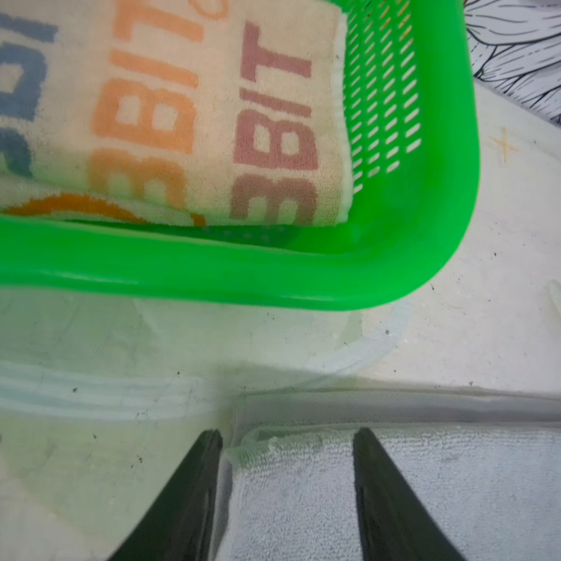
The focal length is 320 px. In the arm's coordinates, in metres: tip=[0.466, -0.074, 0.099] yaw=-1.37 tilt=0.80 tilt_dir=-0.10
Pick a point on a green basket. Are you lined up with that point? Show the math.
Green basket: pixel (190, 271)
Spot straight below the gripper: (240, 416)
Offset right in the image ≈ -0.032 m
Offset up in the image ≈ 0.045 m
Image right, in the arm's axes = (cos(yaw), sin(yaw)) = (cos(-1.37), sin(-1.37)) = (0.199, -0.980)
Image up, in the arm's axes = (-sin(yaw), cos(yaw)) = (0.980, 0.199)
Move = offset right * image right + offset up * image up = -0.032 * (0.199, -0.980) + 0.045 * (0.980, 0.199) = (0.038, 0.040) m
Target = tip + move = (0.466, -0.074) + (0.038, 0.040) = (0.504, -0.034) m
Length of the move = sqrt(0.038^2 + 0.040^2) = 0.055 m
Lined up (within 0.02 m)? 0.055 >= 0.02, so no
